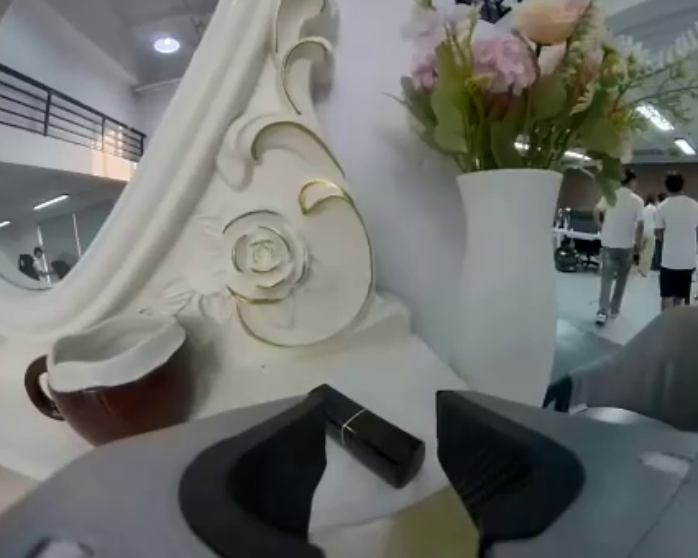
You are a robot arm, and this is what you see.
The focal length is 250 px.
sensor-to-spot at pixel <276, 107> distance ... 16.3 cm
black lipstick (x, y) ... <376, 440>
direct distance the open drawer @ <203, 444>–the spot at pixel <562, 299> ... Open drawer not found
